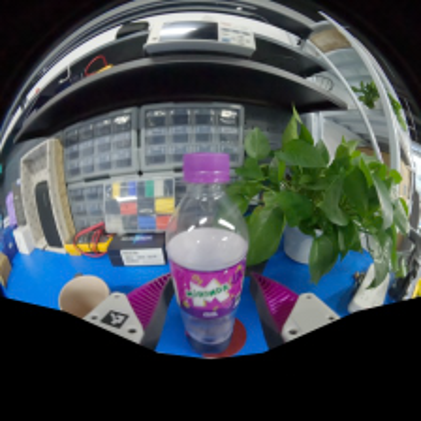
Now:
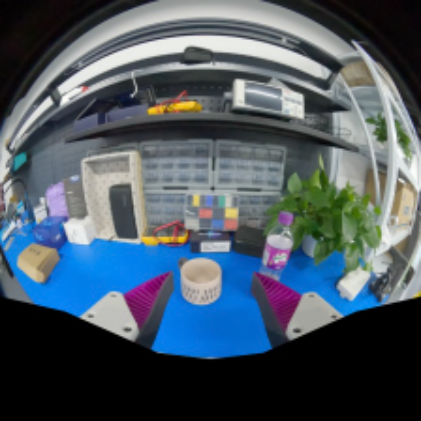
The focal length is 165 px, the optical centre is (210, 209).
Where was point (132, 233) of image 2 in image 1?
[57, 241]
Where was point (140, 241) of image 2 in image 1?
[65, 250]
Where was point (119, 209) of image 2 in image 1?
[42, 211]
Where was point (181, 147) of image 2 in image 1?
[101, 124]
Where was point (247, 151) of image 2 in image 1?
[184, 114]
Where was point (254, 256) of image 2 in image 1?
hidden
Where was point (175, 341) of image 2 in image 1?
out of view
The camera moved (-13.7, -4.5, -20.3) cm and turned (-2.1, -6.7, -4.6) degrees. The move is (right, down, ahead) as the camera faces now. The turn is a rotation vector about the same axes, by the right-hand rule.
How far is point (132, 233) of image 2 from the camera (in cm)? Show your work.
Same point in image 1: (57, 241)
Lens distortion: too large to triangulate
Depth by eye ~ 58.2 cm
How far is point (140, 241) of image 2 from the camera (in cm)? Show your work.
Same point in image 1: (65, 250)
Lens distortion: too large to triangulate
Depth by eye ~ 59.1 cm
